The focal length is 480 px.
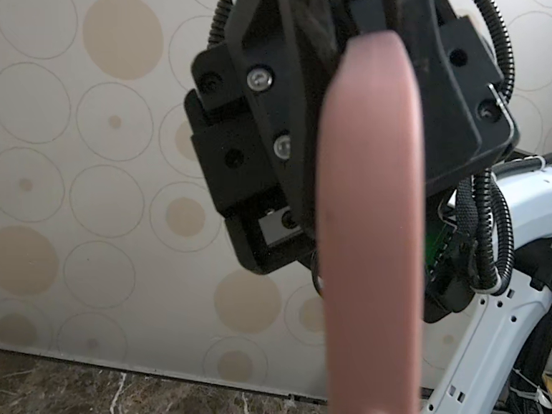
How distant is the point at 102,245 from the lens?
787mm

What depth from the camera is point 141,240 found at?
2.554 ft

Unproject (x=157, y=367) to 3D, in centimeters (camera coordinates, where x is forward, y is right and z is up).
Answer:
(83.8, -17.8, -24.0)

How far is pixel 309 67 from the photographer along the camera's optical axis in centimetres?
8.3

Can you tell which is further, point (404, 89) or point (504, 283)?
point (504, 283)

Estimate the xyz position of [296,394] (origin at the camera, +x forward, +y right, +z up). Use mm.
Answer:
(827, 43, -291)

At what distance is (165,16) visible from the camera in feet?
2.231

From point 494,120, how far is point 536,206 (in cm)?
26.0

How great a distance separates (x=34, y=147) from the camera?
75.5 centimetres

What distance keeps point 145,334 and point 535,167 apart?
64.4 centimetres

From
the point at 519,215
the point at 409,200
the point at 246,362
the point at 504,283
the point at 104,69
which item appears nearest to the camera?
the point at 409,200

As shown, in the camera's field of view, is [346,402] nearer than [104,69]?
Yes

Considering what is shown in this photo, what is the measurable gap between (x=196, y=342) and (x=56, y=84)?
0.409 meters

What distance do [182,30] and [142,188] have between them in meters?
0.222

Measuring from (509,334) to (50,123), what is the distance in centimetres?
65.3

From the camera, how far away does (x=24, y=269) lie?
81.1 centimetres

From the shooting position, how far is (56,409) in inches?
26.68

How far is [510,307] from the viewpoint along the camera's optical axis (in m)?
0.429

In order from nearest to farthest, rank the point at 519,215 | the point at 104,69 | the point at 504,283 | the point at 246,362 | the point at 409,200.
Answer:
the point at 409,200 → the point at 519,215 → the point at 504,283 → the point at 104,69 → the point at 246,362

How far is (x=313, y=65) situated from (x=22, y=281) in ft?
2.737

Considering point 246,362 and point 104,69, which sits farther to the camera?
point 246,362

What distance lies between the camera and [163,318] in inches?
31.98

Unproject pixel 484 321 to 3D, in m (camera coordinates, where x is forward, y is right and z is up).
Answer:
(0.439, 0.202, -0.104)
